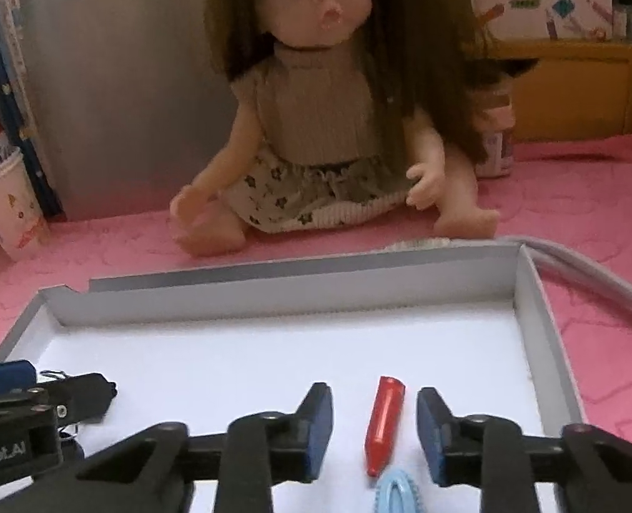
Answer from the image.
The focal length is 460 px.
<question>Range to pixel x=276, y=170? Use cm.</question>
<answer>approx. 33.7 centimetres</answer>
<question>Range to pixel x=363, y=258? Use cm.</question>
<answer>approx. 22.9 centimetres</answer>
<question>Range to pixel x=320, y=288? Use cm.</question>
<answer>approx. 23.9 centimetres</answer>
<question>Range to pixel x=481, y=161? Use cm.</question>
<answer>approx. 29.8 centimetres</answer>
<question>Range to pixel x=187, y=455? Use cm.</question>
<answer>approx. 8.4 centimetres</answer>
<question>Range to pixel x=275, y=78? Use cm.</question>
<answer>approx. 29.3 centimetres</answer>
